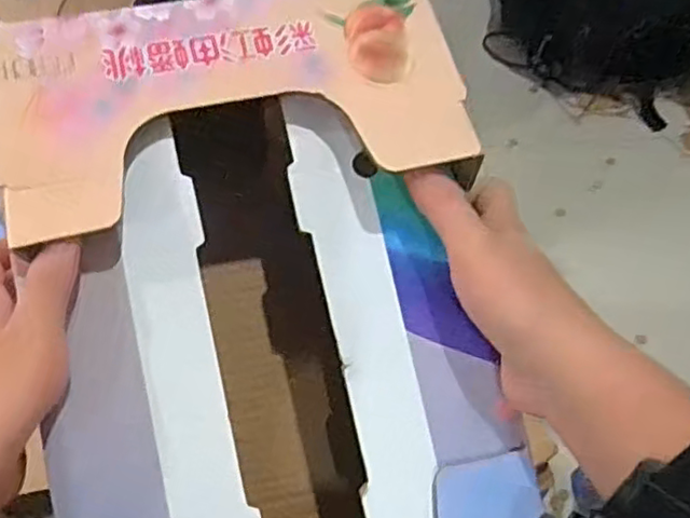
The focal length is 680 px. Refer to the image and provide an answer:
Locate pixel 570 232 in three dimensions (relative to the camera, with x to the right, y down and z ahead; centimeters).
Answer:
(39.9, -3.7, 129.3)

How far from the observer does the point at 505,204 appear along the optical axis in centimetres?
41.3

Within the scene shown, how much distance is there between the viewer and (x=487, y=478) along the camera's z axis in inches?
14.03

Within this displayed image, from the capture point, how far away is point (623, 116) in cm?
148.2

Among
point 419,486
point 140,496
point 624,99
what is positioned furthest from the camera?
point 624,99

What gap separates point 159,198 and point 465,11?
1.352 meters

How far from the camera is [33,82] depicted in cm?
36.0

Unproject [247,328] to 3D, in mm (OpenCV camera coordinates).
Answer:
(-64, 46, 436)

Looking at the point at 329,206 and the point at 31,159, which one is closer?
the point at 31,159

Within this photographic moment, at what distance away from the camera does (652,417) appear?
0.304 meters

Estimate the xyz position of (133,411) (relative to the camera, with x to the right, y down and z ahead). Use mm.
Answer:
(-108, 78, 328)

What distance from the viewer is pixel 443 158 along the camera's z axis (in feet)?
1.213

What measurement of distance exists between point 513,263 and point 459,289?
0.097 ft

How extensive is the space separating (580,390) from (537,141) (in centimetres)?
115.0

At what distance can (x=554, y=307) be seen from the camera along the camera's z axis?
1.092ft

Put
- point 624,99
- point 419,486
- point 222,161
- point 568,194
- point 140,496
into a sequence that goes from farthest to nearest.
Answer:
point 624,99, point 568,194, point 222,161, point 419,486, point 140,496

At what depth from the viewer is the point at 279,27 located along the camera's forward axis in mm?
399

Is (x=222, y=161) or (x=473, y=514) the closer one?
(x=473, y=514)

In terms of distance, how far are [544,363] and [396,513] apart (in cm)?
10.7

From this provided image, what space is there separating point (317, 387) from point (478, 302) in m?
0.138

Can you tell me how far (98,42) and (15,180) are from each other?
0.093m

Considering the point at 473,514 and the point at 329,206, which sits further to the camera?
the point at 329,206

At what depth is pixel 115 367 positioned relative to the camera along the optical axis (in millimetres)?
333
